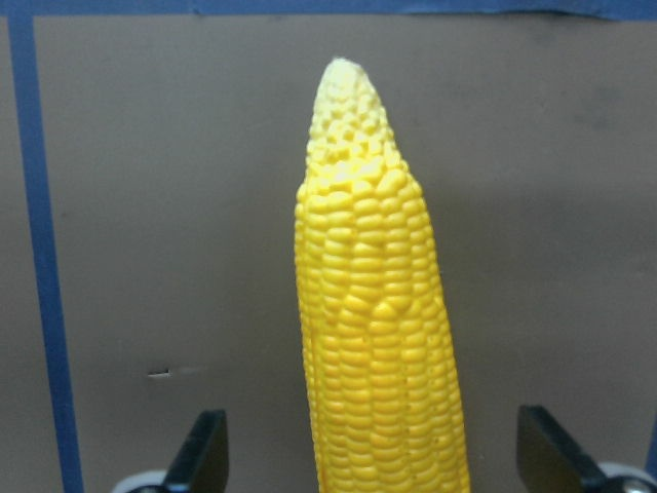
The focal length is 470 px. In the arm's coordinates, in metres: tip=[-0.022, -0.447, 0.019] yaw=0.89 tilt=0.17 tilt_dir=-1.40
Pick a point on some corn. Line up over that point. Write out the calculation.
Corn: pixel (384, 395)
Spot straight below the gripper: (367, 418)
Error right in the picture ≈ 0.005 m
Error up in the picture ≈ 0.022 m
Picture right, in the arm's axes = (cos(yaw), sin(yaw)) = (cos(0.89), sin(0.89)) = (0.629, 0.777)
Picture up, in the arm's axes = (-sin(yaw), cos(yaw)) = (-0.777, 0.629)
Move = error right * picture right + error up * picture up = 0.005 * (0.629, 0.777) + 0.022 * (-0.777, 0.629) = (-0.014, 0.018) m
Target = tip + move = (-0.022, -0.447) + (-0.014, 0.018) = (-0.036, -0.429) m
Length of the move = sqrt((-0.014)^2 + 0.018^2) = 0.023 m
Lined up to begin with (within 0.02 m)? 0.023 >= 0.02, so no
